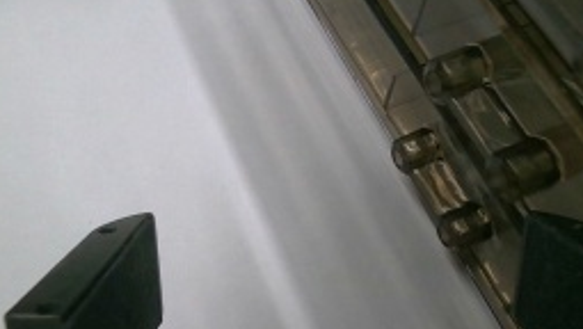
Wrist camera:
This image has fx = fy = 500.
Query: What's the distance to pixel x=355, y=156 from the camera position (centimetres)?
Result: Depth: 16.2 cm.
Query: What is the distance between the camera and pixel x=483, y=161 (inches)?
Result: About 4.1 in from the camera.
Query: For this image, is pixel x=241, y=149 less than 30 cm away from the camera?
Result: Yes.
